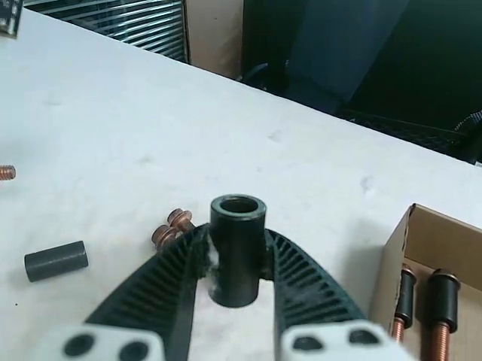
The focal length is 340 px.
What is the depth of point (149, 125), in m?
0.371
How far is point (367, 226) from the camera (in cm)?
30.2
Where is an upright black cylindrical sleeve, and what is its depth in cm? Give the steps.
Pixel: (237, 218)
Edge pixels: (234, 308), (239, 194)
Size in pixels = sqrt((239 - 234)^2 + (308 - 194)^2) = 114 px
Physical size: about 4.3 cm
Depth = focal length * physical size / size in pixels = 340 * 4.3 / 114 = 12.8 cm
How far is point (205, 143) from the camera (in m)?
0.361
